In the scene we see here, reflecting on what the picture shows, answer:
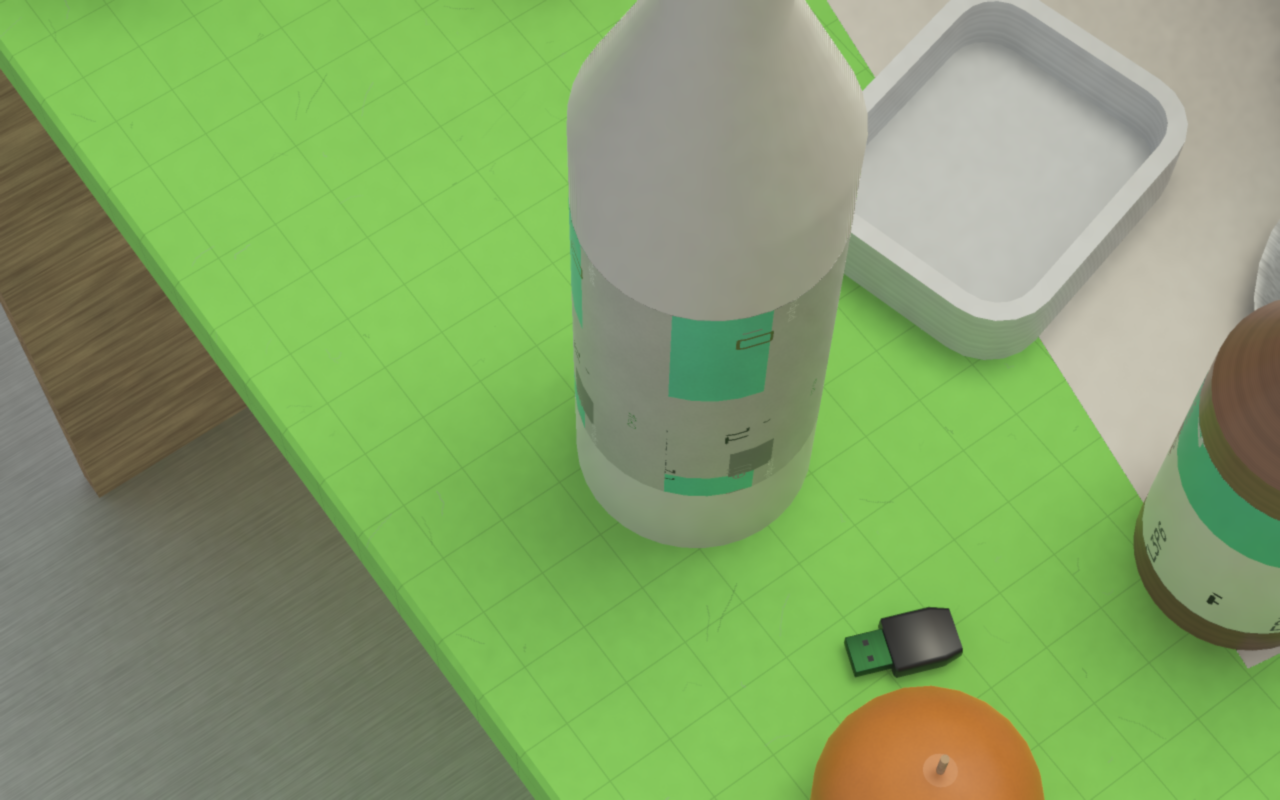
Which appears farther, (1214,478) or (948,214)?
(948,214)

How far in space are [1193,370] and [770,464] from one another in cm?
16.2

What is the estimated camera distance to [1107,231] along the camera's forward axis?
2.492ft

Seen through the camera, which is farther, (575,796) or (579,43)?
(579,43)

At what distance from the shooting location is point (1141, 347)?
771 millimetres

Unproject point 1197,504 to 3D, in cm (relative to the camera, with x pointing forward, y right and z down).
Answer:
(67.0, 16.0, 3.0)

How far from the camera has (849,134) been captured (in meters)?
0.575

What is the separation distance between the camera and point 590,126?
0.574m

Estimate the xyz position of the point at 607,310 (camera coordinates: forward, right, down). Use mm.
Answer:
(623, -9, -24)

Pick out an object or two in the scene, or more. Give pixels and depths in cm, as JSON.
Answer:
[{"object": "tray", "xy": [1004, 171], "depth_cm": 79.8}]

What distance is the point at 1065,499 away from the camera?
74.7cm

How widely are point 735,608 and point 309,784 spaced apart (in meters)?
0.769

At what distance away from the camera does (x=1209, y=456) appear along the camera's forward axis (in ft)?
2.136

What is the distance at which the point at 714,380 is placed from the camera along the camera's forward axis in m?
0.634

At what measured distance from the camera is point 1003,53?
2.689ft

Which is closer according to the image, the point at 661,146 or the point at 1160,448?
the point at 661,146

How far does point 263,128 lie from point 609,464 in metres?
0.192

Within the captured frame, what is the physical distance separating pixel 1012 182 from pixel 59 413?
787 mm
